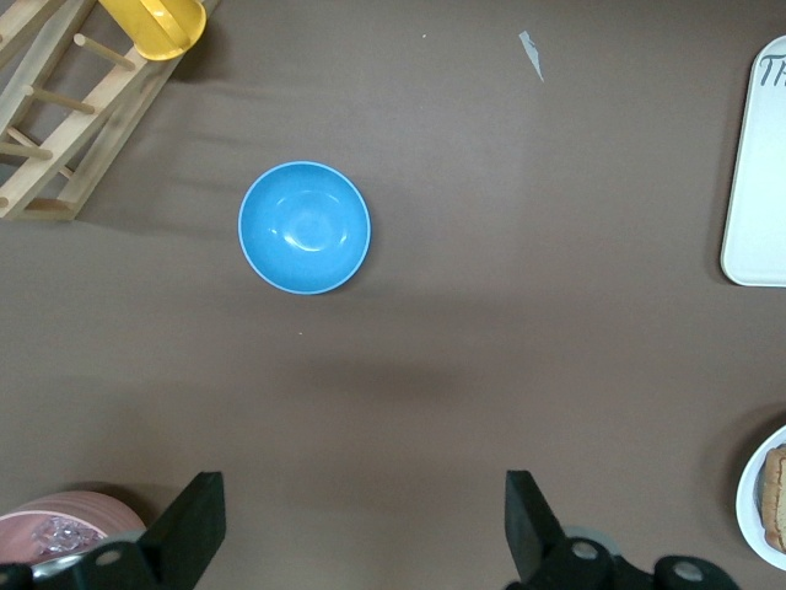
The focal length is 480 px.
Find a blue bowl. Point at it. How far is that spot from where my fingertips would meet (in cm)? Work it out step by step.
Where the fingertips would meet: at (367, 480), depth ≈ 16.4 cm
Blue bowl: at (303, 221), depth ≈ 52.0 cm
Ahead = object depth − fingertip depth = 52.0 − 16.4 = 35.6 cm
Right of the fingertips ≈ -9.1 cm
Down from the fingertips ≈ -14.8 cm
Straight-line distance = √(ahead² + right² + down²) = √(35.6² + (-9.1)² + (-14.8)²) = 39.6 cm
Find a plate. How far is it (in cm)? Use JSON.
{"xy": [749, 516], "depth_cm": 57.6}
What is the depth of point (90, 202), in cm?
52.7
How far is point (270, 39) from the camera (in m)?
0.497
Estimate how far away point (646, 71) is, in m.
0.504
